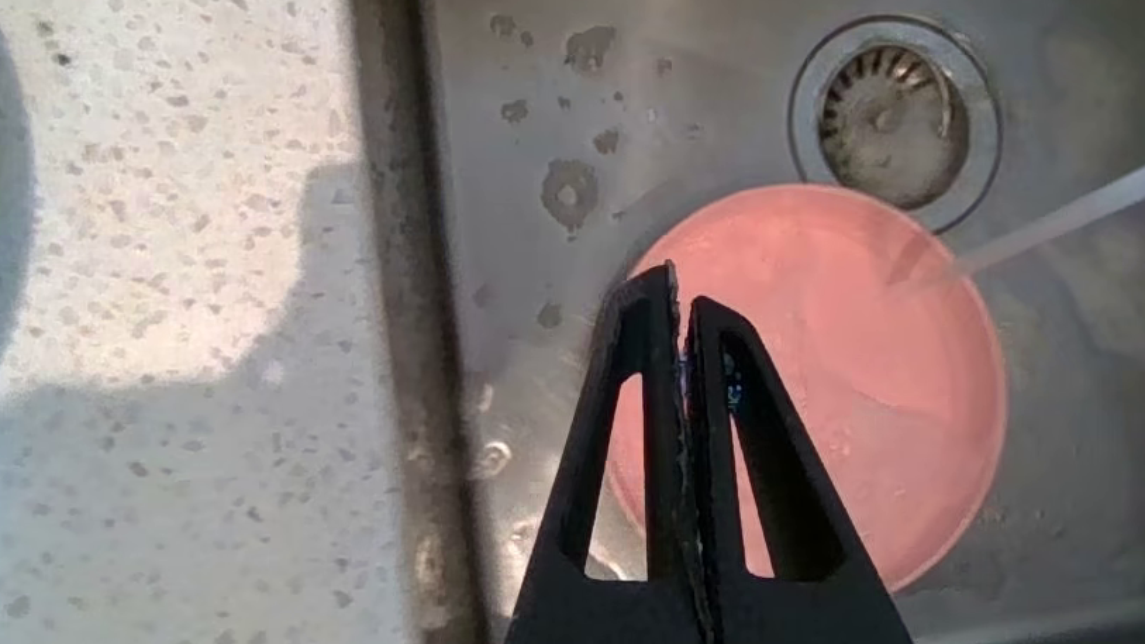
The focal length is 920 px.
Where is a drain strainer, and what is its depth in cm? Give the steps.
Position in the image: (892, 102)
Edges: (800, 75), (997, 154)
Apparent size = √((997 − 800)² + (154 − 75)²) = 212 px
Physical size ≈ 11.3 cm
Depth = focal length × physical size / apparent size = 920 × 11.3 / 212 = 49.0 cm
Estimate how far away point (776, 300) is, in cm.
45.4
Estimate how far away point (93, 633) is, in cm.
21.6
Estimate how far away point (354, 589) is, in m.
0.226
